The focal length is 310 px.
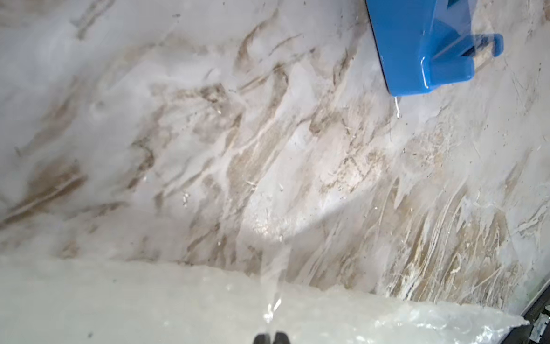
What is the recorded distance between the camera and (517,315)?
40.1 centimetres

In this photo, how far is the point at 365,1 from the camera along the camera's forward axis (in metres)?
0.175

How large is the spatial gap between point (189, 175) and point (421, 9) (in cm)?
13.6

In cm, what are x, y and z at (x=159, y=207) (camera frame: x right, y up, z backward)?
(-5.0, -1.4, -13.3)

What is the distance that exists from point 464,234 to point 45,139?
0.314 metres

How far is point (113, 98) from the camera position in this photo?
4.59 inches

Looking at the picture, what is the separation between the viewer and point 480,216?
0.297 meters

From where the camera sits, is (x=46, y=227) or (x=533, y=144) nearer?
(x=46, y=227)

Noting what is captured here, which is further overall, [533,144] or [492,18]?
[533,144]

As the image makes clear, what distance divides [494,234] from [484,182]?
0.215ft

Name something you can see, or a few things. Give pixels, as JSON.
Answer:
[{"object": "bubble wrap", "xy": [117, 341]}]

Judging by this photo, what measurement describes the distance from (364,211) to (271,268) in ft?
0.241

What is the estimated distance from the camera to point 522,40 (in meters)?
0.279

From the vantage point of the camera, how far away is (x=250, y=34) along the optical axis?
0.141m

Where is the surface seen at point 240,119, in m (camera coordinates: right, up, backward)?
(-0.016, 0.023, -0.147)

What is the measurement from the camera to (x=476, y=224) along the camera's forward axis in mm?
295

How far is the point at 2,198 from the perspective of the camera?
0.104 m

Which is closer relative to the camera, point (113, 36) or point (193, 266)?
point (113, 36)
